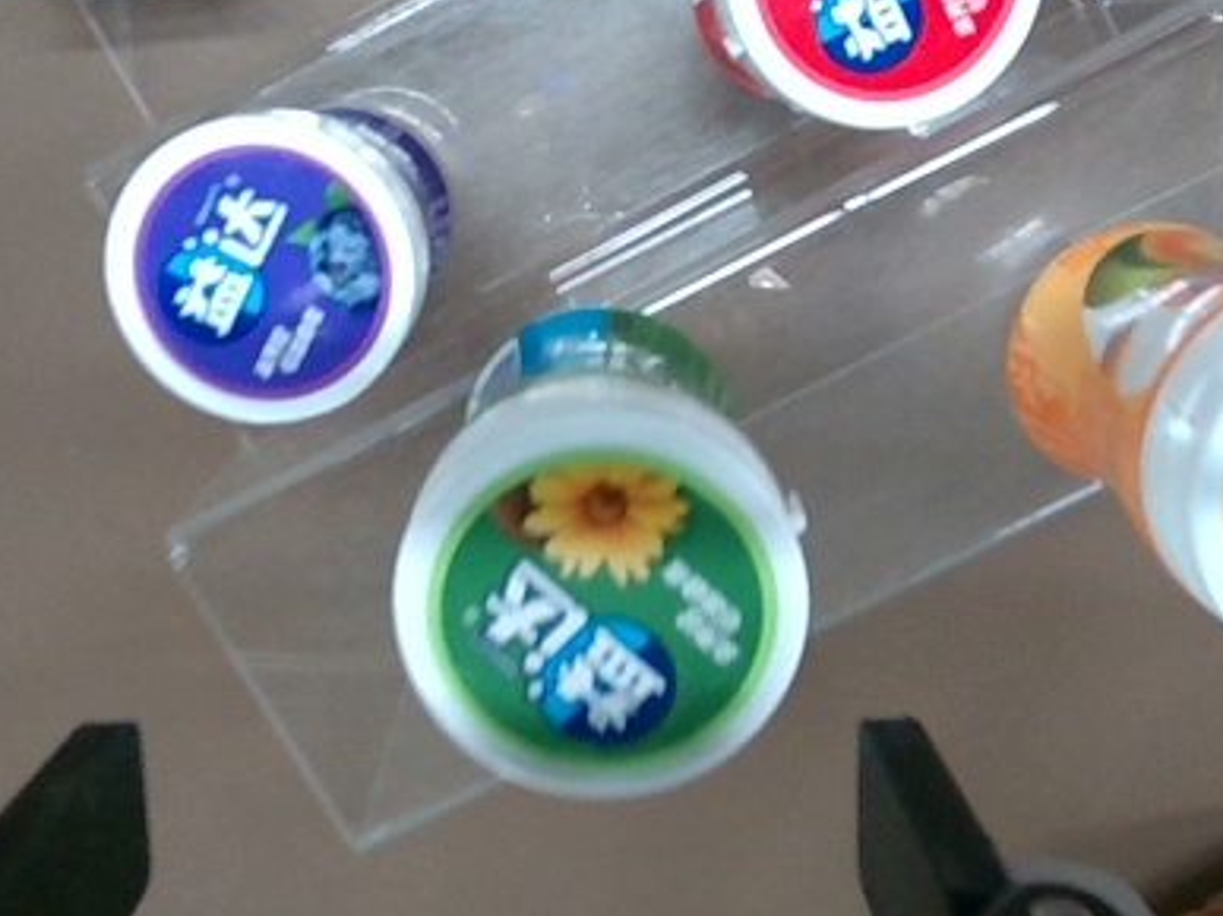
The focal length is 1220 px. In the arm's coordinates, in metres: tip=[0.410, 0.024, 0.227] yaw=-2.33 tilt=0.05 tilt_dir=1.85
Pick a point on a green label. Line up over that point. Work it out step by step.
Green label: pixel (608, 614)
Going straight down, the gripper lands at: (516, 709)
Offset right in the picture ~ 0.013 m
Offset up in the picture ~ 0.014 m
Picture right, in the arm's axes = (cos(yaw), sin(yaw)) = (cos(-2.33), sin(-2.33)) = (-0.688, -0.725)
Picture up, in the arm's axes = (-sin(yaw), cos(yaw)) = (0.725, -0.688)
Move = offset right * picture right + offset up * picture up = 0.013 * (-0.688, -0.725) + 0.014 * (0.725, -0.688) = (0.001, -0.019) m
Goal = tip + move = (0.410, 0.024) + (0.001, -0.019) = (0.411, 0.005) m
Distance to move = sqrt(0.001**2 + (-0.019)**2) = 0.019 m
Already lined up (within 0.02 m)? 0.019 < 0.02, so yes
